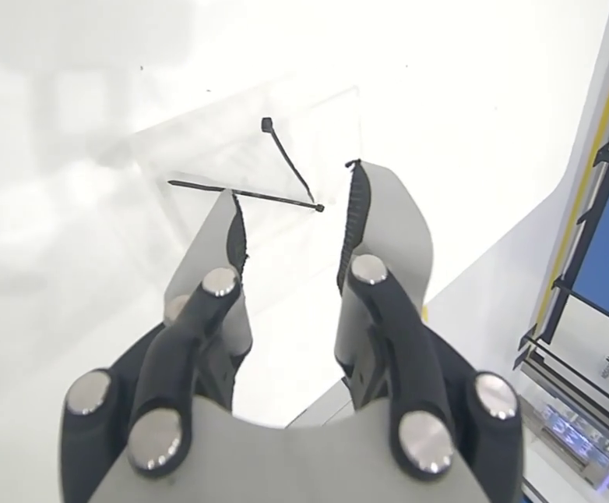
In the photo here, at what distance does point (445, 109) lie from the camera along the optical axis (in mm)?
243

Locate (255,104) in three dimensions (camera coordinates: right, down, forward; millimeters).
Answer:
(-24, -73, 164)

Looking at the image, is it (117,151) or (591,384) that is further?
(591,384)

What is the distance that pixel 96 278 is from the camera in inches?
6.62

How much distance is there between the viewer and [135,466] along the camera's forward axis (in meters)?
0.07

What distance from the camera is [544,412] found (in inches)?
156.63

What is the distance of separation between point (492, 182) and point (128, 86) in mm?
325

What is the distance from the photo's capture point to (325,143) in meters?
0.20

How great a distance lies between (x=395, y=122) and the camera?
0.22 metres

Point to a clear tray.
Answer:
(360,116)

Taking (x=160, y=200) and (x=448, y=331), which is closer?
(x=160, y=200)

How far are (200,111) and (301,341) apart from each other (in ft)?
0.66

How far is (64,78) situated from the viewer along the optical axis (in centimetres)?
11.8

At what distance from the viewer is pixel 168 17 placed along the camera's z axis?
124 millimetres

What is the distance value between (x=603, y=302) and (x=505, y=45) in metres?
3.31

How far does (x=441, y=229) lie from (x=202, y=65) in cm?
26.2

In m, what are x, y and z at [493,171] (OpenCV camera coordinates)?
(0.179, -0.078, 0.326)

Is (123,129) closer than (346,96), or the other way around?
(123,129)
